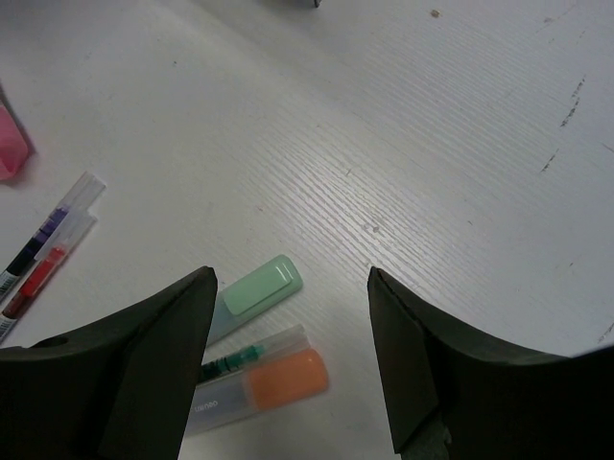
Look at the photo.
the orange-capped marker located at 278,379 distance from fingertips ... 9 centimeters.
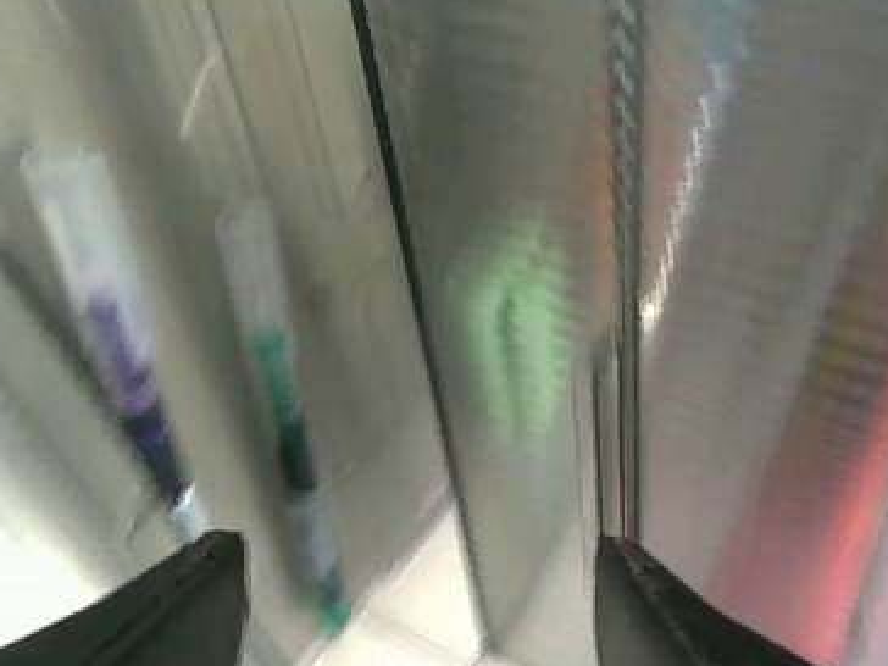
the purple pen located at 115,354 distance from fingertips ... 10 centimeters.
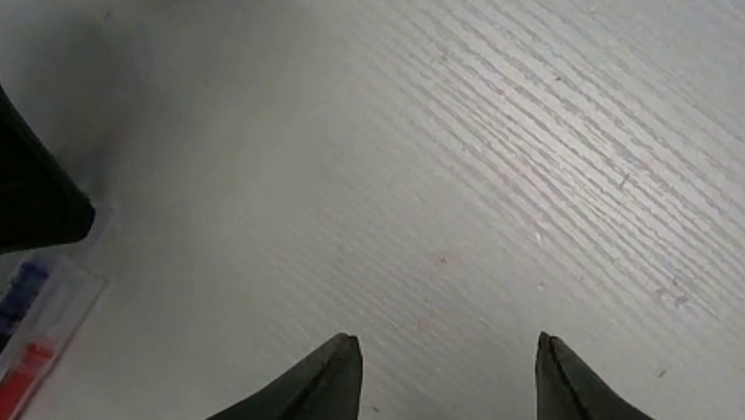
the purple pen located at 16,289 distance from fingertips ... 17 centimeters.
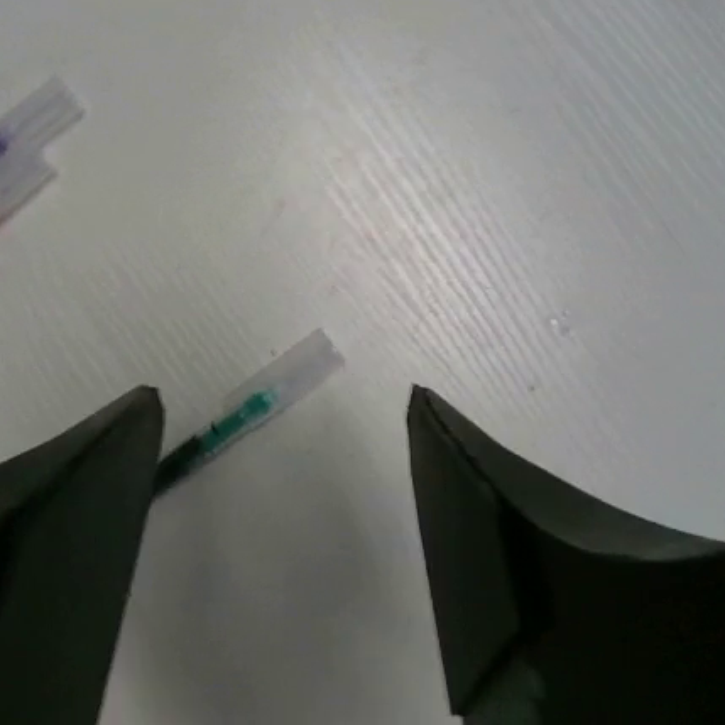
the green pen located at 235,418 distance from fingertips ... 8 centimeters.
